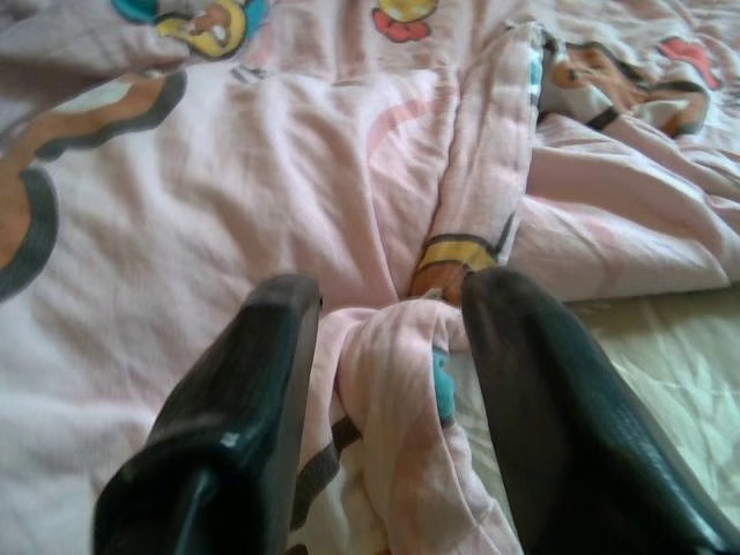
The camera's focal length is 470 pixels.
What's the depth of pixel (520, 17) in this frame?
approx. 44.2 cm

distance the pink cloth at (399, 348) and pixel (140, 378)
approx. 10.3 cm

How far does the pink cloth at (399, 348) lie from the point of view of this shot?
approx. 17.3 cm

